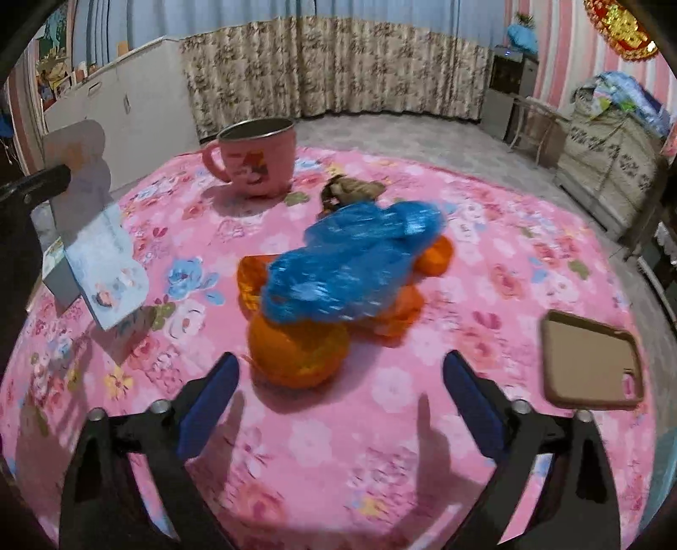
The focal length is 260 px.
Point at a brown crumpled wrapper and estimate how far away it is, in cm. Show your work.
Pixel: (356, 188)
Edge pixels: (320, 199), (377, 181)
Apparent span = √((377 − 320)² + (199 − 181)²) = 60 px
True span ≈ 5.0 cm
Depth = focal length × true span / apparent span = 260 × 5.0 / 60 = 21.7 cm
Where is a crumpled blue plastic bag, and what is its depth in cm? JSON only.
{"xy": [351, 262], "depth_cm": 11.6}
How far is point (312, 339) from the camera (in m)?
0.112
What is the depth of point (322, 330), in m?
0.116
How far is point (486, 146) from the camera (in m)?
1.739
